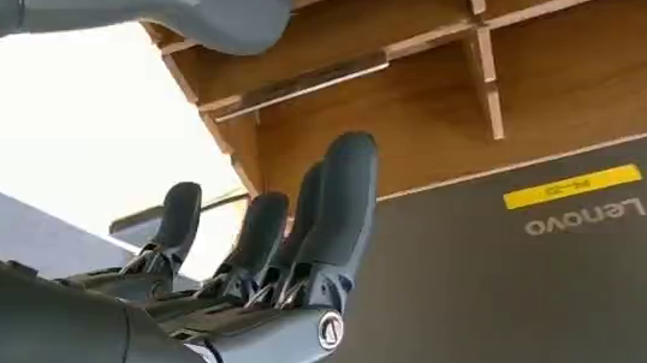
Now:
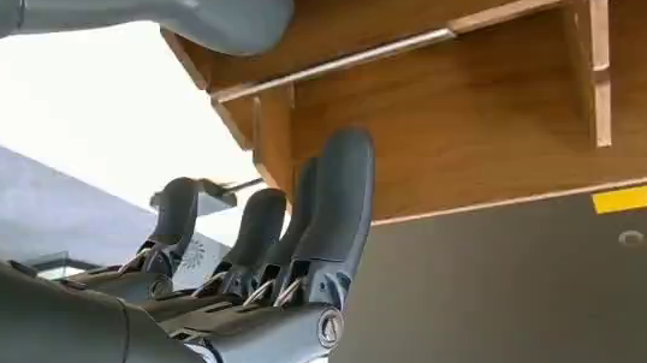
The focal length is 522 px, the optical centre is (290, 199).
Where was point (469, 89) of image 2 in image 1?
[399, 103]
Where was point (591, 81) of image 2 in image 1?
[484, 90]
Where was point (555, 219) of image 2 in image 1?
[475, 216]
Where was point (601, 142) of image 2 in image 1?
[497, 136]
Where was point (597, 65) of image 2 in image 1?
[487, 78]
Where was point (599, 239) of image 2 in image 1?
[510, 230]
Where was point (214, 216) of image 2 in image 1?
hidden
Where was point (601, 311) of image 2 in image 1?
[515, 286]
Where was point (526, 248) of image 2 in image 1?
[453, 241]
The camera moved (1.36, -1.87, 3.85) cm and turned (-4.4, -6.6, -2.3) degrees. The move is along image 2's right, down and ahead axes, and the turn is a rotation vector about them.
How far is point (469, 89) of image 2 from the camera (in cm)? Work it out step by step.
Same point in image 1: (399, 103)
Lens distortion: small
Corrected for the turn = (399, 103) rotated by (4.4, 6.6, 2.3) degrees = (471, 63)
Disparity in y = 63 − 89 = -26 px
Pixels from centre = 63 − 199 = -136 px
Depth = (focal length × move down − pixels from centre × move ahead) ÷ disparity = (522 × (-1.87) − (-136) × 3.85) ÷ (-26) = (-976.14 − (-523.6)) ÷ (-26) = -452.54 ÷ (-26) = 17.4 cm
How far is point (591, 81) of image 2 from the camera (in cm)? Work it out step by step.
Same point in image 1: (484, 90)
Lens distortion: small
Corrected for the turn = (484, 90) rotated by (4.4, 6.6, 2.3) degrees = (566, 50)
Disparity in y = 50 − 81 = -31 px
Pixels from centre = 50 − 199 = -149 px
Depth = (focal length × move down − pixels from centre × move ahead) ÷ disparity = (522 × (-1.87) − (-149) × 3.85) ÷ (-31) = (-976.14 − (-573.65)) ÷ (-31) = -402.49 ÷ (-31) = 13.0 cm
